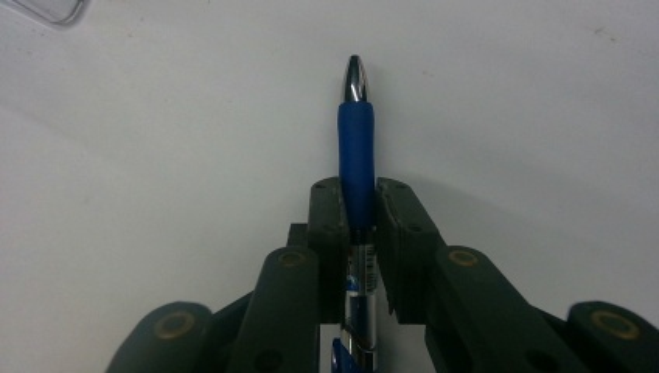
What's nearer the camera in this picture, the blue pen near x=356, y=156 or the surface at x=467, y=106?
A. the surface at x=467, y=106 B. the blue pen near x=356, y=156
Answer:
B.
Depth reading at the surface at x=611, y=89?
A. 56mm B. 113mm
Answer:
B.
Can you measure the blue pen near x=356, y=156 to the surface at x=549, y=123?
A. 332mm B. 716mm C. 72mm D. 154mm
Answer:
C.
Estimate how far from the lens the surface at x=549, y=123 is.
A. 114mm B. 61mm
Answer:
A.
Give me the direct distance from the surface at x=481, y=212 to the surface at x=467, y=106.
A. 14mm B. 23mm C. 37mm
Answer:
C.
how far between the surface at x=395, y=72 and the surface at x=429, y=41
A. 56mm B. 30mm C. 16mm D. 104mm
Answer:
C.
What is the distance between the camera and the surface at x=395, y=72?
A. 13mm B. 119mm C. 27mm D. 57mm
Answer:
B.
